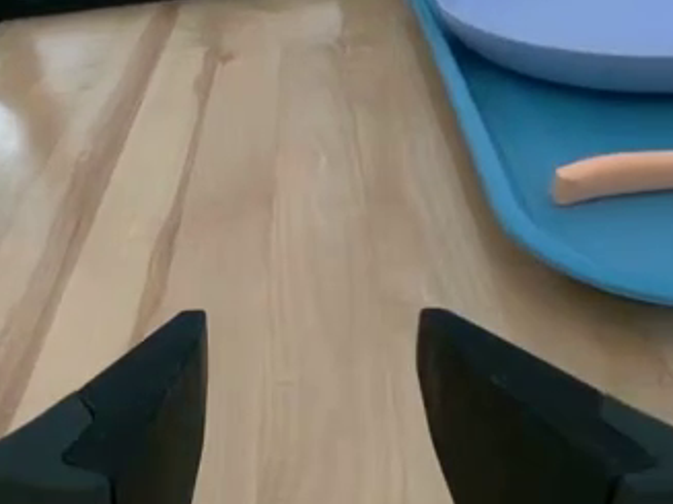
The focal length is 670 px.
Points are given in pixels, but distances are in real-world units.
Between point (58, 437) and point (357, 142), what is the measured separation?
31.2cm

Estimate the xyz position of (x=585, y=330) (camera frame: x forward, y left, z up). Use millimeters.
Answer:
(254, -87, -27)

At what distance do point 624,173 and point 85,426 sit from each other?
11.00 inches

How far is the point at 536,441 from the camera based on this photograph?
75 mm

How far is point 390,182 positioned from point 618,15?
23.5 cm

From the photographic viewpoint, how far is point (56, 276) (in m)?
0.289

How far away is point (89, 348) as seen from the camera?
255 millimetres

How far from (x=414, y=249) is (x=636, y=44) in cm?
23.2

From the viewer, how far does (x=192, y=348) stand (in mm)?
89

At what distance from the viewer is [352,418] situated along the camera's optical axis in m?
0.227

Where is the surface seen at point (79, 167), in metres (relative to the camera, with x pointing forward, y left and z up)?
(0.362, 0.145, 0.047)

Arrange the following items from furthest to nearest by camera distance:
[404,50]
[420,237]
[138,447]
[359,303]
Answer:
[404,50] → [420,237] → [359,303] → [138,447]

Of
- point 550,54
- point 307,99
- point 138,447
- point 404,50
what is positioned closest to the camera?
point 138,447

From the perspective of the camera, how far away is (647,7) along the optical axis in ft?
1.526

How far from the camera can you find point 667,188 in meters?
0.307

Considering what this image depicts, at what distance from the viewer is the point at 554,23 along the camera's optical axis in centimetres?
45.5

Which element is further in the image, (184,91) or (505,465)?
(184,91)

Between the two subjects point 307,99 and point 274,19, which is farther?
point 274,19

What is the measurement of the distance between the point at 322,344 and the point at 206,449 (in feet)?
0.192

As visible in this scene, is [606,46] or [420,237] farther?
[606,46]

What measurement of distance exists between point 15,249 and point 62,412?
26.8 centimetres

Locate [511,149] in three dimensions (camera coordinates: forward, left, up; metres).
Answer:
(0.343, -0.084, 0.051)

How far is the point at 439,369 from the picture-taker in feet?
0.329
